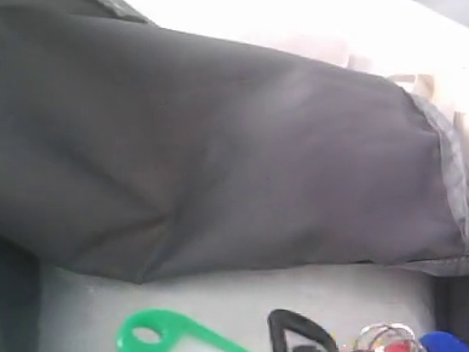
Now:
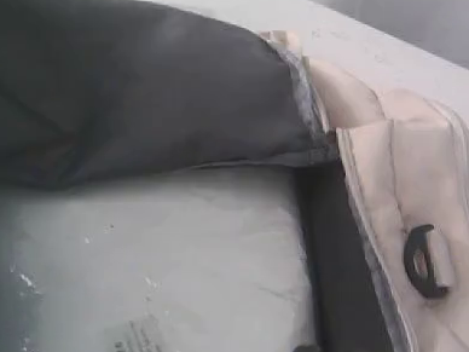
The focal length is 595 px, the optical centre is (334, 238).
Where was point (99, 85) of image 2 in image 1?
[202, 156]
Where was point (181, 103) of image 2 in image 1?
[299, 187]
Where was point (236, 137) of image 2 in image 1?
[363, 235]
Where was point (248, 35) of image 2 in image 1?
[390, 94]
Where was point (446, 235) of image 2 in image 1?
out of view
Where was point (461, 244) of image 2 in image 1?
out of view
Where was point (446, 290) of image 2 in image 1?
out of view
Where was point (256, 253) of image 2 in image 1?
out of view
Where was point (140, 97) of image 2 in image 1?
[249, 175]
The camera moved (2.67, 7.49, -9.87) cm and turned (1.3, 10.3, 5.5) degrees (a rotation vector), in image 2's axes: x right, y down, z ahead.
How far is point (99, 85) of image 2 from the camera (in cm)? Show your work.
Same point in image 1: (202, 156)
Lens distortion: small
With the camera's turn undone = (202, 156) rotated by (-1.3, -10.3, -5.5) degrees = (77, 184)
Parallax in y = 184 - 85 = 99 px
Pixels from centre = 184 - 238 = -54 px
Depth = (focal length * move down - pixels from centre * move ahead) / parallax = (595 * 7.49 - (-54) * (-9.87)) / 99 = (4456.55 - 532.98) / 99 = 3923.57 / 99 = 39.6 cm
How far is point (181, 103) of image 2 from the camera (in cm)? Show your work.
Same point in image 1: (299, 187)
Lens distortion: small
With the camera's turn undone = (299, 187) rotated by (-1.3, -10.3, -5.5) degrees = (185, 208)
Parallax in y = 208 - 103 = 105 px
Pixels from centre = 208 - 238 = -30 px
Depth = (focal length * move down - pixels from centre * move ahead) / parallax = (595 * 7.49 - (-30) * (-9.87)) / 105 = (4456.55 - 296.1) / 105 = 4160.45 / 105 = 39.6 cm
